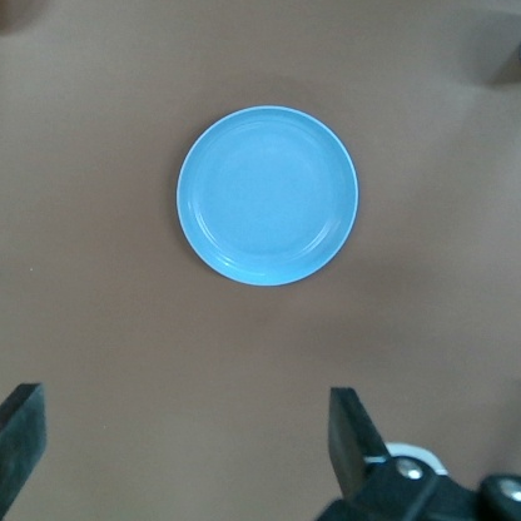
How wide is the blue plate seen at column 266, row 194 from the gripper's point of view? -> 19.9 cm
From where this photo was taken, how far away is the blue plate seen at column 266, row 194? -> 54.8 cm
